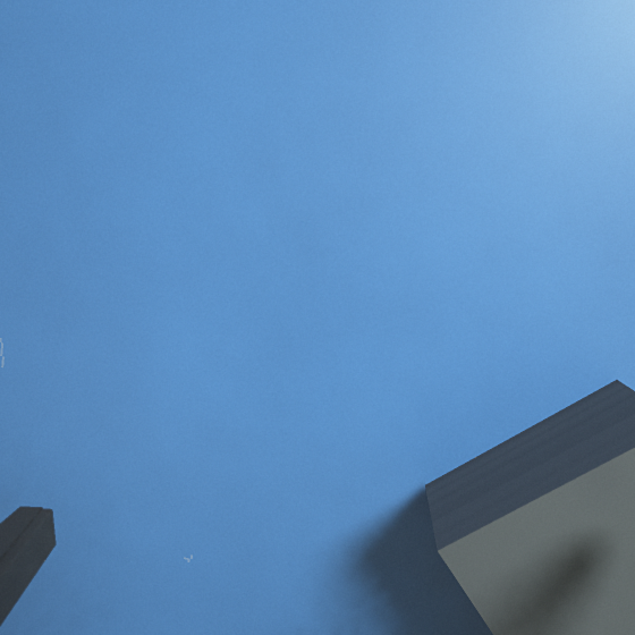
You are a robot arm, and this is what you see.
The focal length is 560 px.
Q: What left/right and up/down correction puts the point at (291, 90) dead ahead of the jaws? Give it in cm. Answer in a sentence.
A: Shift it 1.3 cm left and 8.2 cm up.
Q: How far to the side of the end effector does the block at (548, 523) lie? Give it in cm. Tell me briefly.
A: 4.1 cm right, approximately.
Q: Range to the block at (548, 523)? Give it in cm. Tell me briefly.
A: Estimated at 11.5 cm.
